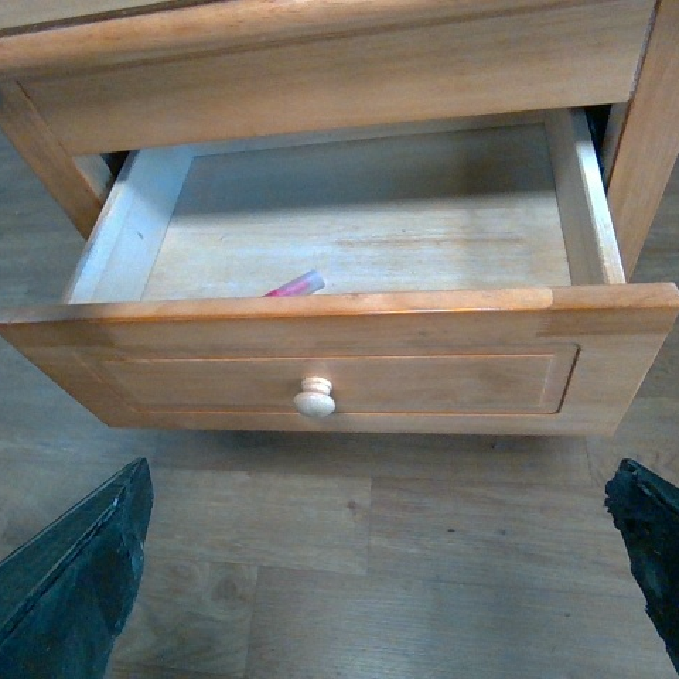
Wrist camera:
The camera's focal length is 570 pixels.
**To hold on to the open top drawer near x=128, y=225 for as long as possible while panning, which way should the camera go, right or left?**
left

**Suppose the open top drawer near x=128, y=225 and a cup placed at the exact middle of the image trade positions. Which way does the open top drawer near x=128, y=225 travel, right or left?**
right

